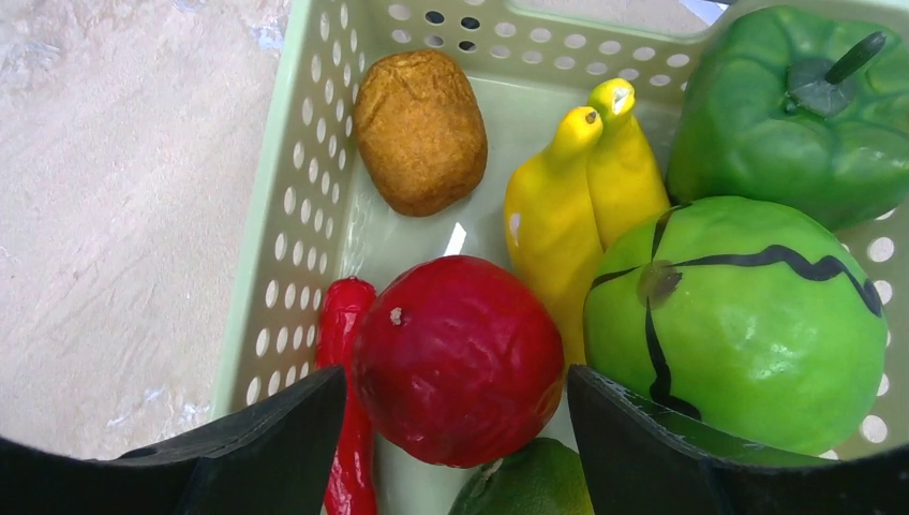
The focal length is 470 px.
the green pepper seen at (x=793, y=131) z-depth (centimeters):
13.5
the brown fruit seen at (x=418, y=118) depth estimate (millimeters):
175
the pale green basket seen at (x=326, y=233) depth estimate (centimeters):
18.6
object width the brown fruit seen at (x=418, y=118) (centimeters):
5.0
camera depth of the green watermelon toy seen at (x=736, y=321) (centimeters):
10.8
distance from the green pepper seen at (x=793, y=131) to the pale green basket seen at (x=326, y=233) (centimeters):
16.2
